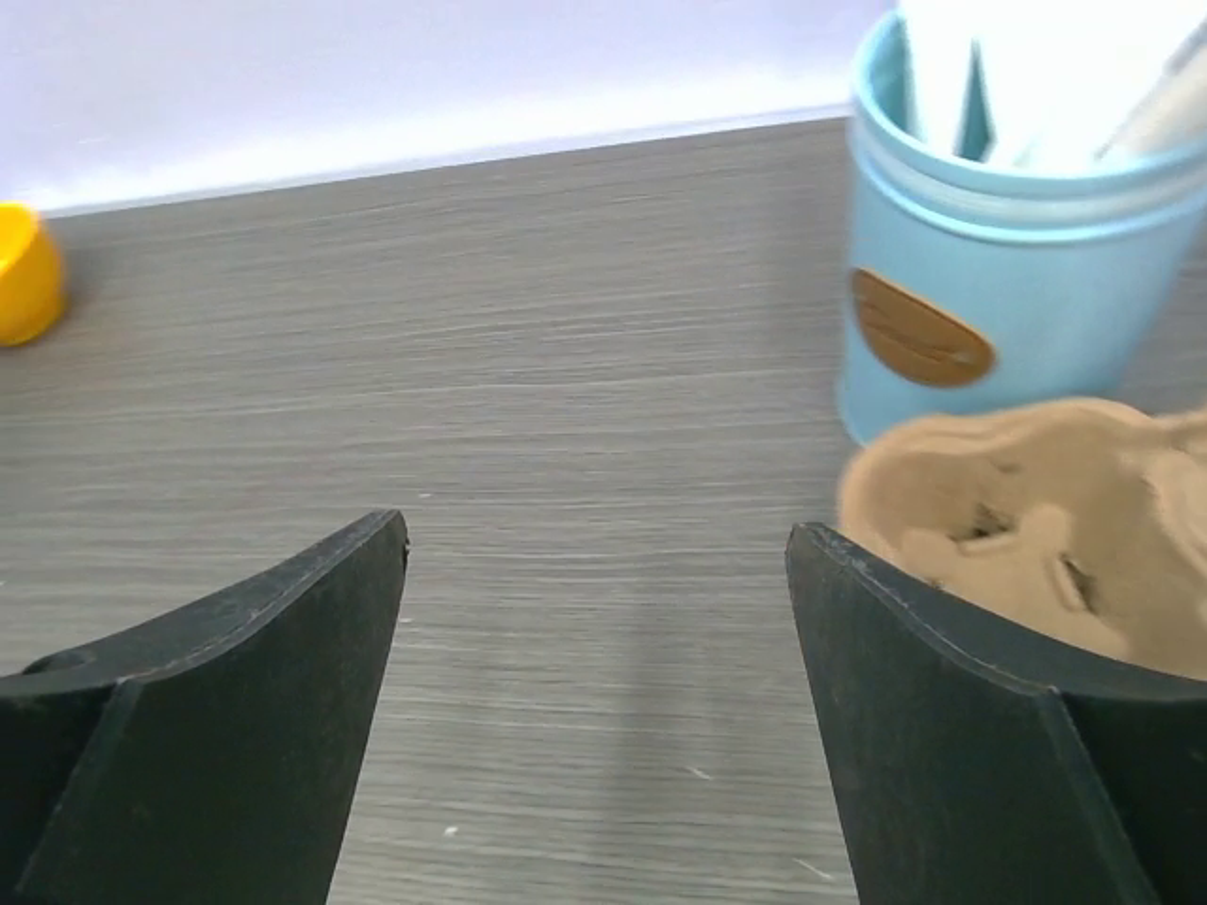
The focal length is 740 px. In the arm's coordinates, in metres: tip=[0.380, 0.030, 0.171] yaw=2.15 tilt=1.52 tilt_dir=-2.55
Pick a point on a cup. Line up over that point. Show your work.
Cup: pixel (1008, 287)
Spot straight below the gripper: (691, 748)
Gap right in the picture ≈ 0.112 m
Gap up in the picture ≈ 0.089 m
Picture right, in the arm's axes = (cos(yaw), sin(yaw)) = (cos(2.15), sin(2.15)) = (-0.547, 0.837)
Picture up, in the arm's axes = (-sin(yaw), cos(yaw)) = (-0.837, -0.547)
Move = gap right × picture right + gap up × picture up = 0.112 × (-0.547, 0.837) + 0.089 × (-0.837, -0.547) = (-0.136, 0.045) m
Goal = tip + move = (0.380, 0.030) + (-0.136, 0.045) = (0.244, 0.075) m
Length of the move = √((-0.136)² + 0.045²) = 0.143 m
Lined up already (within 0.02 m)? 0.143 ≥ 0.02, so no
